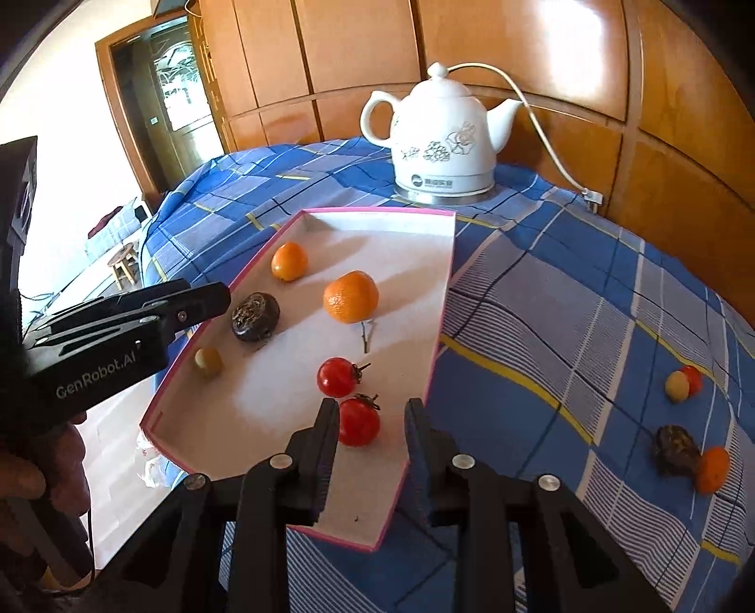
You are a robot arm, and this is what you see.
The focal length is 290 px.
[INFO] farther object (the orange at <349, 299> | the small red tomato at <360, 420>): orange
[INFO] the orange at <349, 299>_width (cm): 4.1
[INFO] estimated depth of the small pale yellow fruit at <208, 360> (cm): 20.0
